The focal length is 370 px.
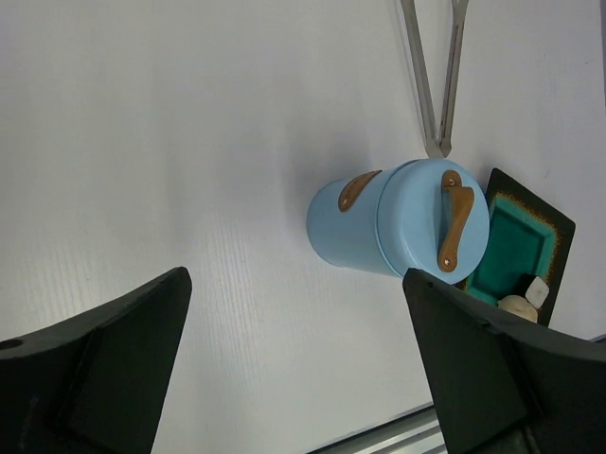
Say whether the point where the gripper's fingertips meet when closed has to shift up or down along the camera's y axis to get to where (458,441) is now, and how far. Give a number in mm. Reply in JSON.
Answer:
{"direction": "down", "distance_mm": 40}

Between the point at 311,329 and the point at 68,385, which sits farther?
the point at 311,329

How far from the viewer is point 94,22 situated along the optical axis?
0.339 m

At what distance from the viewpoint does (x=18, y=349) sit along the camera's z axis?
2.77 inches

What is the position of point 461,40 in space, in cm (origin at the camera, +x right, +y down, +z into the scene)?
(21.8, -26.4, 50.7)

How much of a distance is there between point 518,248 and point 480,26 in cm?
33.3

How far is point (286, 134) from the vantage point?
415 millimetres

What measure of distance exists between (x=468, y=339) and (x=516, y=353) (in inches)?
0.85

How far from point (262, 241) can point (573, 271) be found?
21.83 inches

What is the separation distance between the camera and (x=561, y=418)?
0.063 m

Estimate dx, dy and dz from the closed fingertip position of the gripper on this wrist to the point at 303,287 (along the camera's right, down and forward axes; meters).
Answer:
(0.001, 0.046, 0.276)

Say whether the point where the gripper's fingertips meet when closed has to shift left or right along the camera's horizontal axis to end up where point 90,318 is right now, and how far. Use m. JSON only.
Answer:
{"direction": "left", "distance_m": 0.053}

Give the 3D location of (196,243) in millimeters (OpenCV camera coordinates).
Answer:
(-110, 13, 377)

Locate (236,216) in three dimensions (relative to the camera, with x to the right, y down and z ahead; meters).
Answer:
(-0.072, -0.015, 0.393)

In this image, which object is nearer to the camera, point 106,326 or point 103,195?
point 106,326

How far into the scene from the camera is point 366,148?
1.498ft

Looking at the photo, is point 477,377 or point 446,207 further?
point 446,207

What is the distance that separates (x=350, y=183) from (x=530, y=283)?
356mm

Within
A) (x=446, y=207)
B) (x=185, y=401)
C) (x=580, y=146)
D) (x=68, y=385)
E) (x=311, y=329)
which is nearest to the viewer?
(x=68, y=385)

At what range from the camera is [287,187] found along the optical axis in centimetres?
41.6

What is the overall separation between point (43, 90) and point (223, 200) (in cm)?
18.5

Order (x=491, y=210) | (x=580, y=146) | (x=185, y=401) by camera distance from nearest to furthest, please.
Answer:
(x=185, y=401), (x=491, y=210), (x=580, y=146)

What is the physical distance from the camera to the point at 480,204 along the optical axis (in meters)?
0.310

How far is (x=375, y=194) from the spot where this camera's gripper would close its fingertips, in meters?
0.181

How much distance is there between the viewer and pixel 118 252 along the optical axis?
0.348 m

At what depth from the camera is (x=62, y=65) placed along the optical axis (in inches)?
12.96

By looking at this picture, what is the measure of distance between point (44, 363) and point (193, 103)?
351 mm
